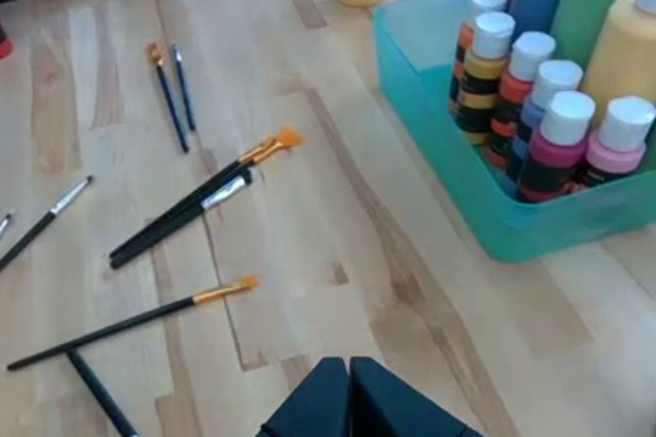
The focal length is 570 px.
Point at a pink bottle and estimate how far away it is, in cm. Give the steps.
Position in the image: (616, 142)
Edges: (604, 183), (633, 96)
Size in the image = sqrt((633 - 604)**2 + (183 - 96)**2) = 92 px
Real size ~ 5.2 cm
Distance from the camera = focal length * real size / size in the image = 570 * 5.2 / 92 = 32.2 cm
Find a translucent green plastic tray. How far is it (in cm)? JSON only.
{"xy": [520, 229], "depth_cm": 35.9}
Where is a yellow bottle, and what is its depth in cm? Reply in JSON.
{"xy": [651, 25], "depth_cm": 31.6}
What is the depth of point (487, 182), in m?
0.36
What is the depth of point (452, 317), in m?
0.37
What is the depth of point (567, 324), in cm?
36.3
